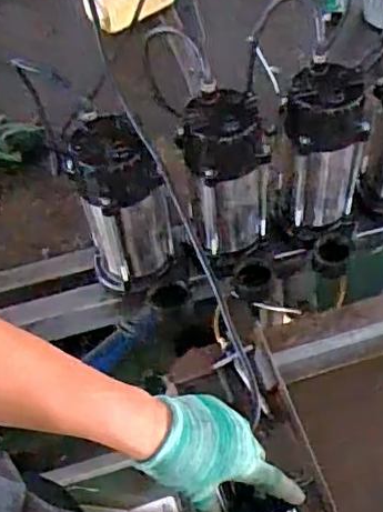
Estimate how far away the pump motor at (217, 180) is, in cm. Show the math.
Edges: (203, 91), (239, 265)
True size ≈ 22.5 cm
Size in pixels = √((239 − 203)² + (265 − 91)²) = 178 px
Focal length ≈ 650 px
Depth = focal length × true size / size in pixels = 650 × 22.5 / 178 = 82.2 cm
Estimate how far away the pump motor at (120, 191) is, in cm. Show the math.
Edges: (94, 112), (147, 282)
True size ≈ 21.8 cm
Size in pixels = √((147 − 94)² + (282 − 112)²) = 178 px
Depth = focal length × true size / size in pixels = 650 × 21.8 / 178 = 79.6 cm
